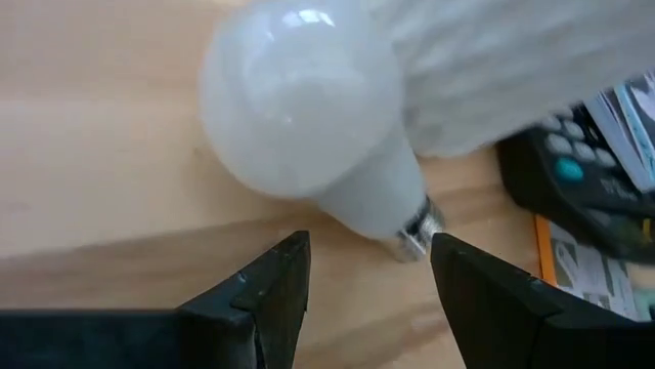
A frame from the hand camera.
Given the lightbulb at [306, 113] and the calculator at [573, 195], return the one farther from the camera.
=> calculator
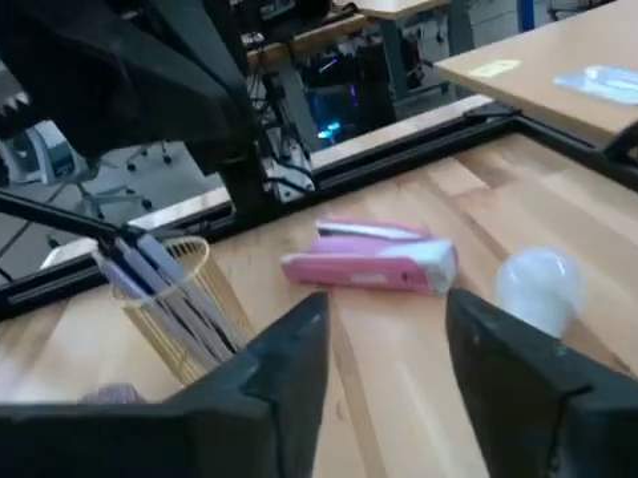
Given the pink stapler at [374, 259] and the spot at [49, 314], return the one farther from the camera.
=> spot at [49, 314]
